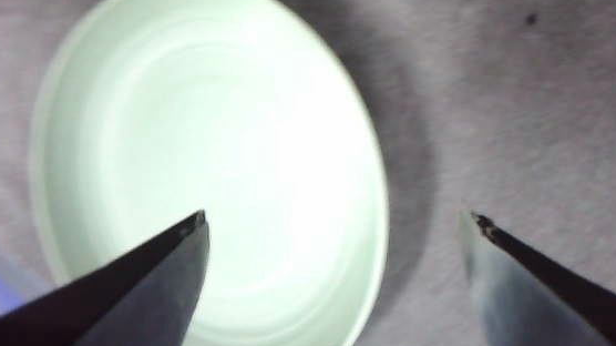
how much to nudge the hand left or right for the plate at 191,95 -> left 7.3 cm
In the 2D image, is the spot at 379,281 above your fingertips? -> no
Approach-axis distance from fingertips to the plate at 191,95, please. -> around 12.5 cm
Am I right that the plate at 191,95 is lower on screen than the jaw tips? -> no
